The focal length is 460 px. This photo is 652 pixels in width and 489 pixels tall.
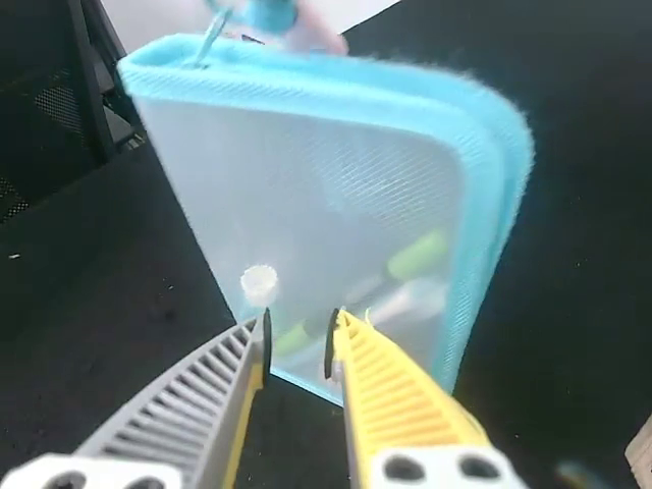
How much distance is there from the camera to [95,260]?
427mm

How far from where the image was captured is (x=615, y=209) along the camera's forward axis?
0.35m

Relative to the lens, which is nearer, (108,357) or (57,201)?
(108,357)

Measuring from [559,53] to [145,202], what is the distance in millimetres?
457

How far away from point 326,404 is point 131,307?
7.37 inches

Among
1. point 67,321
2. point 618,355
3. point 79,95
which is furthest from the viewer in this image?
point 79,95

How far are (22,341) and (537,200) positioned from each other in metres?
0.43

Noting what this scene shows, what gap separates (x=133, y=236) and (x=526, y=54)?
1.471 ft

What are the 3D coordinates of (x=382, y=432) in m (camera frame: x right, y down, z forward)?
(0.013, 0.038, 0.090)

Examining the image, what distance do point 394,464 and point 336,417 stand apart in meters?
0.22

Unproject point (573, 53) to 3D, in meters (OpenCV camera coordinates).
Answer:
(0.269, -0.193, 0.483)

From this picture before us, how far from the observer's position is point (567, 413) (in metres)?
0.27

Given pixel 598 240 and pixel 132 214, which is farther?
pixel 132 214

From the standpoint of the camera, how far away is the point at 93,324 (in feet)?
1.25

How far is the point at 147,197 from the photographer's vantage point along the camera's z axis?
0.47m

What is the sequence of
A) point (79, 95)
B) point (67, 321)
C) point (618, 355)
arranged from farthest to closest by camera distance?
1. point (79, 95)
2. point (67, 321)
3. point (618, 355)

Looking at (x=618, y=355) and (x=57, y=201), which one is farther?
(x=57, y=201)

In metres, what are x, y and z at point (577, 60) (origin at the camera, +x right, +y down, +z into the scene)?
(0.268, -0.181, 0.474)

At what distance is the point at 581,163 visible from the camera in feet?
1.26

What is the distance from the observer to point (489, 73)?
1.620 feet

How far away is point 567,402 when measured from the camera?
0.27m

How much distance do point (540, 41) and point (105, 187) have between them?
498 mm

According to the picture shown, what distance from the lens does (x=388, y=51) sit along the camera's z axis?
1.865 ft
